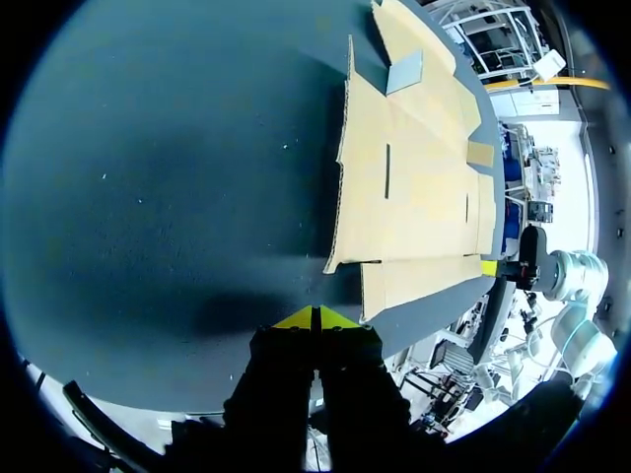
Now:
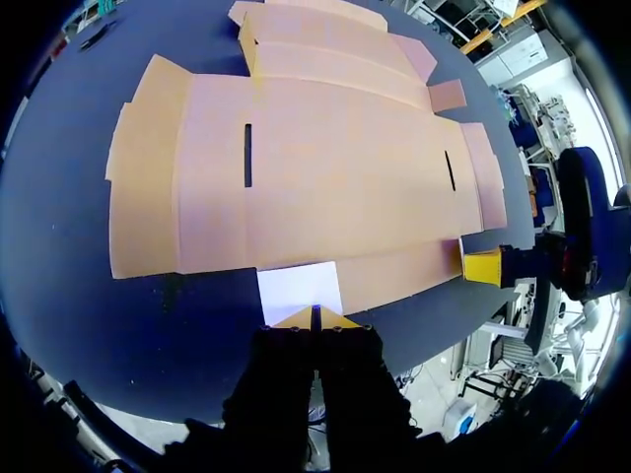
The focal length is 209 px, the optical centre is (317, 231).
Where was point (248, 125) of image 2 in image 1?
[388, 145]
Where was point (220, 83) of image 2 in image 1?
[368, 91]
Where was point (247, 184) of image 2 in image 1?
[386, 196]
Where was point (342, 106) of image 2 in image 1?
[430, 149]
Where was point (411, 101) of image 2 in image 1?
[458, 151]
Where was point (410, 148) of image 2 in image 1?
[453, 189]
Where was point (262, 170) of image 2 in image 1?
[394, 188]
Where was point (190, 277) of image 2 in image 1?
[339, 262]
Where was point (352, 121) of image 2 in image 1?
[433, 163]
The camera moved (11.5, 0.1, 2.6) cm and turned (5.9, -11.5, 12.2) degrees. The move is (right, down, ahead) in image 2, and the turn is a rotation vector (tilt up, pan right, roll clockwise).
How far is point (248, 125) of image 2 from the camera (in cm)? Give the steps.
In image 1: (388, 145)
Lens distortion: too large to triangulate
Depth by eye ≈ 11.6 cm
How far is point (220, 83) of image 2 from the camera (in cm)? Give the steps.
In image 1: (368, 91)
Lens distortion: too large to triangulate
Depth by eye ≈ 11.1 cm
